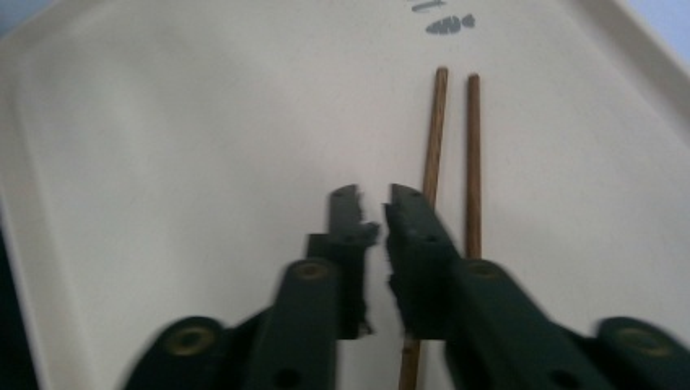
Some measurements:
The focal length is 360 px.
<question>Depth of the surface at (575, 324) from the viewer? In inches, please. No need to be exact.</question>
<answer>5 in</answer>
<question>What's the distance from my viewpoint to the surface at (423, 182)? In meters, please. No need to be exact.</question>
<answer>0.14 m</answer>
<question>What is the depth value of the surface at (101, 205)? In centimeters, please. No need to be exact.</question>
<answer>17 cm</answer>
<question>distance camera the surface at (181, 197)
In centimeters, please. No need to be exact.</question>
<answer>16 cm</answer>
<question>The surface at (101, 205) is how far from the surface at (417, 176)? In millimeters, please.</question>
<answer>149 mm</answer>
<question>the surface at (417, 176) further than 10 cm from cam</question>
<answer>Yes</answer>
